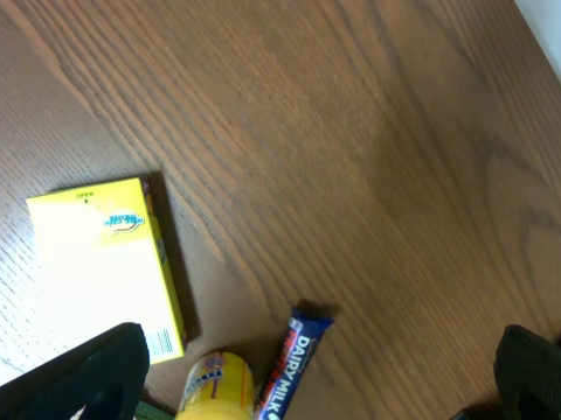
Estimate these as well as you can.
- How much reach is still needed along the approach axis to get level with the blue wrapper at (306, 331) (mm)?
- 177 millimeters
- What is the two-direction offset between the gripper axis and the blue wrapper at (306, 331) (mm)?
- 10 millimeters to the left and 166 millimeters down
